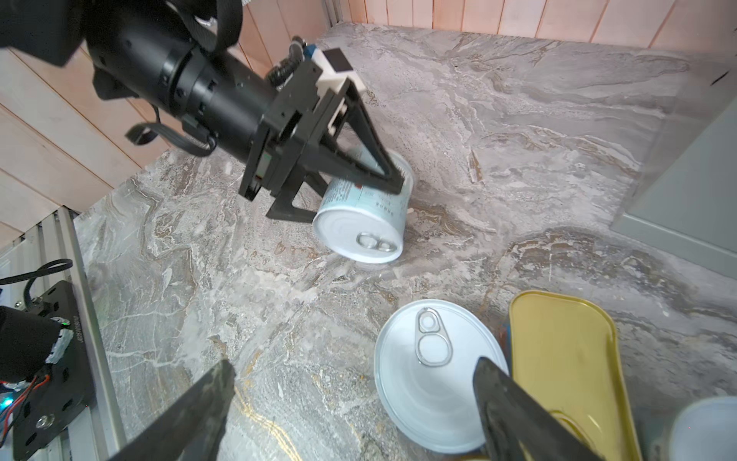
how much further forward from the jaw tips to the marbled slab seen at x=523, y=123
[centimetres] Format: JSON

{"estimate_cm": 27.4}

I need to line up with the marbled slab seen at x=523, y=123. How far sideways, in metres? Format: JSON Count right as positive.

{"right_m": 0.218}

